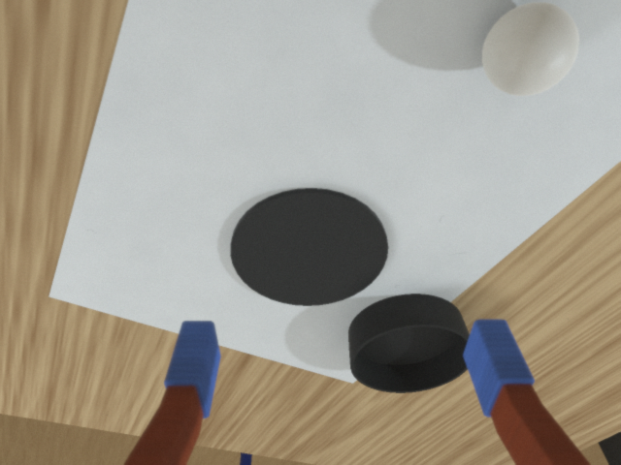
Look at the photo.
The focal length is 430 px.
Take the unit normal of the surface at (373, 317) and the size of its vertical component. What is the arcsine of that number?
2°

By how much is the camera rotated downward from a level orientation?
48°

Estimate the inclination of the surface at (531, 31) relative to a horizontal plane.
49°

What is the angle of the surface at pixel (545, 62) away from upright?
83°

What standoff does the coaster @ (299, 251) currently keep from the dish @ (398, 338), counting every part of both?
1.8 centimetres

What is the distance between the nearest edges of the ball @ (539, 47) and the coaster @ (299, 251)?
8.1 centimetres

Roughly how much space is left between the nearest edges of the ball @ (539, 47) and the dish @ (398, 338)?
13.7 centimetres

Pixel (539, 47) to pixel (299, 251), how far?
14.4 centimetres

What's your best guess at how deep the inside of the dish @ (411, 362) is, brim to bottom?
2.1 centimetres

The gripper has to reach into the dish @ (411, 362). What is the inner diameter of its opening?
7.5 centimetres

